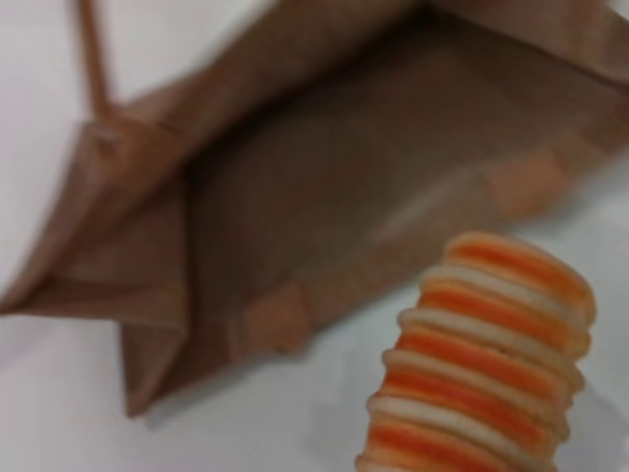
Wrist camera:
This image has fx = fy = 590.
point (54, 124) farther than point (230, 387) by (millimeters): 179
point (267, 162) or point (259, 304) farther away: point (267, 162)
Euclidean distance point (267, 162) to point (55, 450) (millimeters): 230
